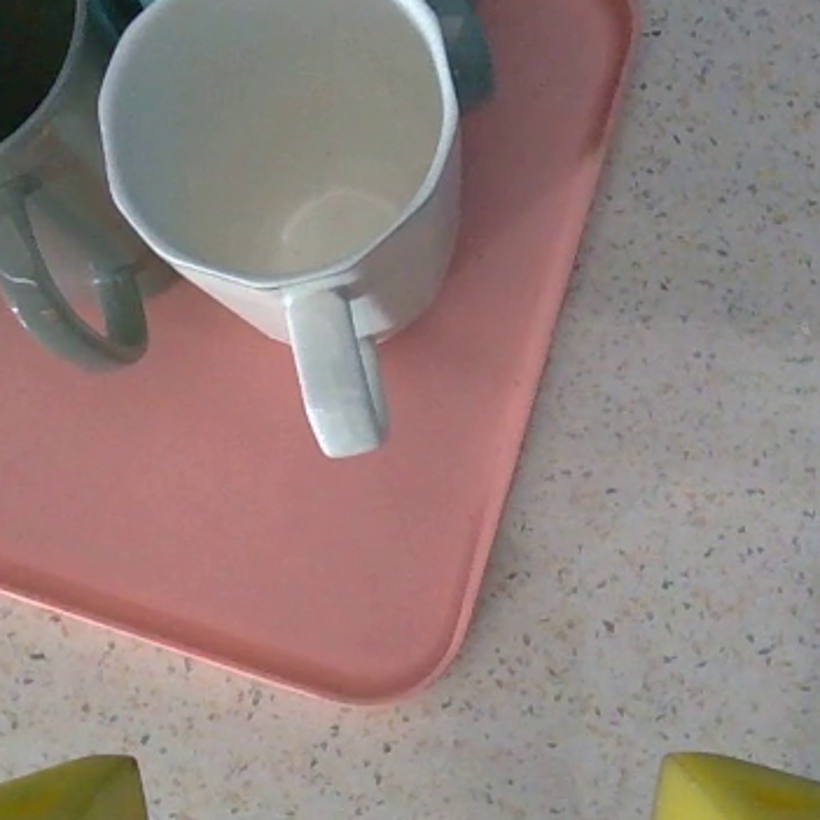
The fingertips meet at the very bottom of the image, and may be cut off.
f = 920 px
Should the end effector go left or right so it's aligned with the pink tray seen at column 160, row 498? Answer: Left
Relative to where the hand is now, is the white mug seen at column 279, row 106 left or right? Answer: Left
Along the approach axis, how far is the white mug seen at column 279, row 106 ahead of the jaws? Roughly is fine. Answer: 21 centimeters
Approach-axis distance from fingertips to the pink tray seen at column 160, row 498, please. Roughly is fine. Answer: 21 centimeters
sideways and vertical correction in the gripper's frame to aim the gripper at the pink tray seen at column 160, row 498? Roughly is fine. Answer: 8 centimeters left / 8 centimeters down
